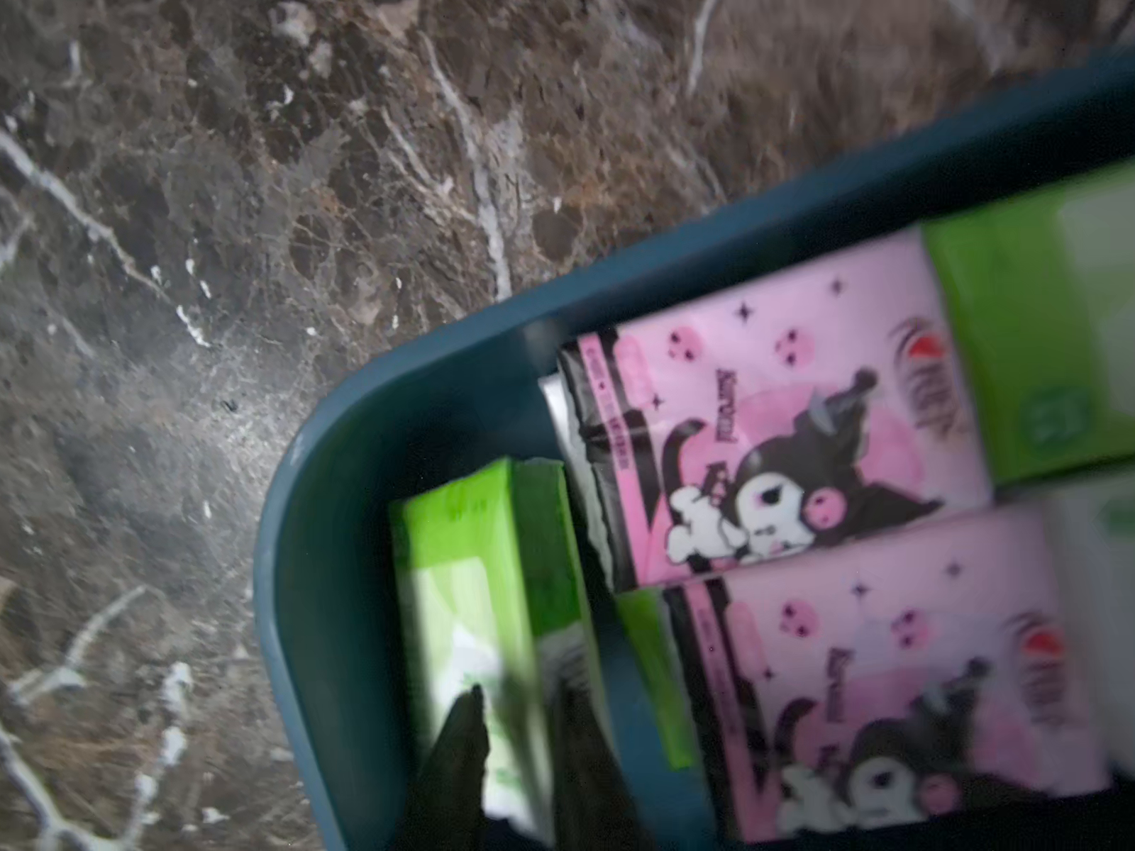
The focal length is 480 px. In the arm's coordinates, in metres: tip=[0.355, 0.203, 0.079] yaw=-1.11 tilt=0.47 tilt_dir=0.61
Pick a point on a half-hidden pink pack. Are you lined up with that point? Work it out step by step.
Half-hidden pink pack: pixel (772, 412)
Where the gripper would land: (516, 709)
Gap right in the image ~ 0.050 m
Gap up in the image ~ 0.056 m
Image right, in the arm's axes = (cos(yaw), sin(yaw)) = (cos(-1.11), sin(-1.11)) = (0.445, -0.896)
Image up, in the arm's axes = (-sin(yaw), cos(yaw)) = (0.896, 0.445)
Move = gap right * image right + gap up * image up = 0.050 * (0.445, -0.896) + 0.056 * (0.896, 0.445) = (0.072, -0.020) m
Goal = tip + move = (0.355, 0.203) + (0.072, -0.020) = (0.427, 0.183) m
Length of the move = sqrt(0.072**2 + (-0.020)**2) = 0.075 m
Lined up (within 0.02 m)? 0.075 >= 0.02, so no
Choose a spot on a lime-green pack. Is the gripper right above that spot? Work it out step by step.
Lime-green pack: pixel (1070, 267)
Where the gripper would land: (516, 709)
Gap right in the image ~ 0.101 m
Gap up in the image ~ 0.079 m
Image right, in the arm's axes = (cos(yaw), sin(yaw)) = (cos(-1.11), sin(-1.11)) = (0.445, -0.896)
Image up, in the arm's axes = (-sin(yaw), cos(yaw)) = (0.896, 0.445)
Move = gap right * image right + gap up * image up = 0.101 * (0.445, -0.896) + 0.079 * (0.896, 0.445) = (0.116, -0.055) m
Goal = tip + move = (0.355, 0.203) + (0.116, -0.055) = (0.471, 0.148) m
Length of the move = sqrt(0.116**2 + (-0.055)**2) = 0.128 m
Lined up (within 0.02 m)? 0.128 >= 0.02, so no
